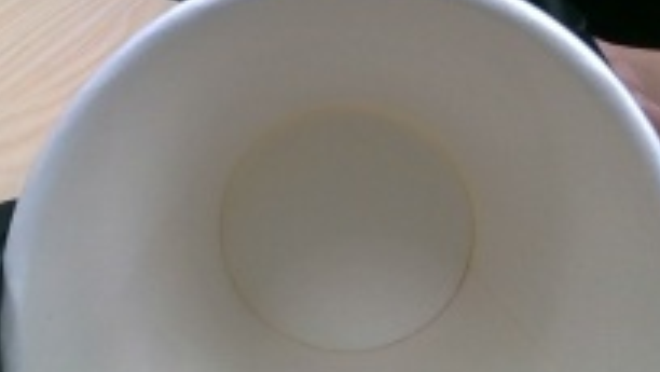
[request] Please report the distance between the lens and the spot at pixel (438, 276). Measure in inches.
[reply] Approximately 4.9 in.
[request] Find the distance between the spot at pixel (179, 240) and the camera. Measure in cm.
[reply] Approximately 10.8 cm.
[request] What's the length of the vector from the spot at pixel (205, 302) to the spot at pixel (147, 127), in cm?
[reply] Approximately 4.2 cm.
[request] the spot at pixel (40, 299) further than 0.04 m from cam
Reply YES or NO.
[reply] YES.
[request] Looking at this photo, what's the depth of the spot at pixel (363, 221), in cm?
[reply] Approximately 12.3 cm.
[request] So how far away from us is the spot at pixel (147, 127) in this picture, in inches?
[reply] Approximately 3.3 in.
